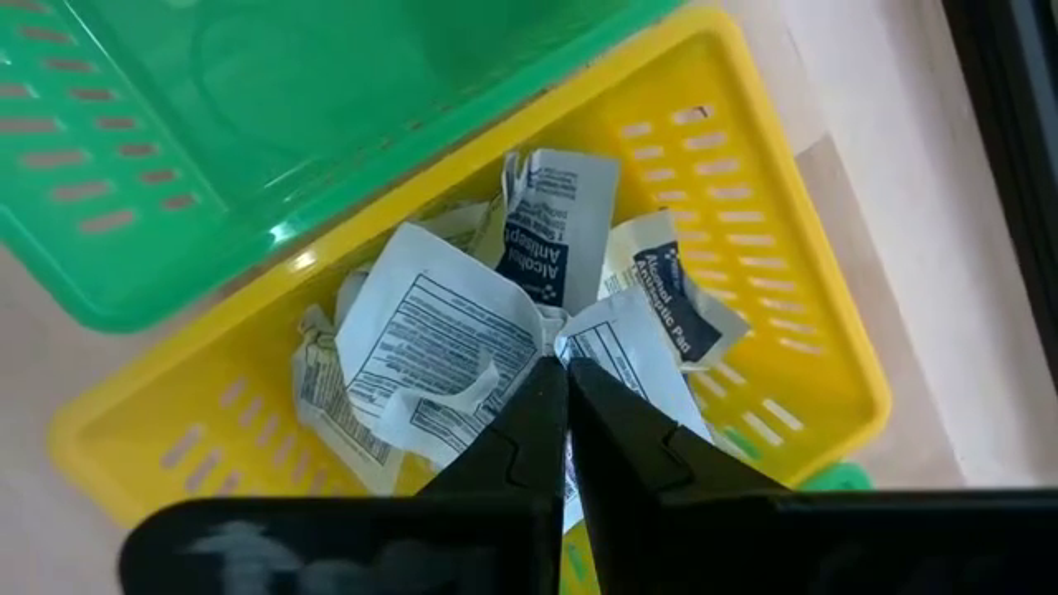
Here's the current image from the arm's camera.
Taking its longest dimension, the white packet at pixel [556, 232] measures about 1.5 inches.
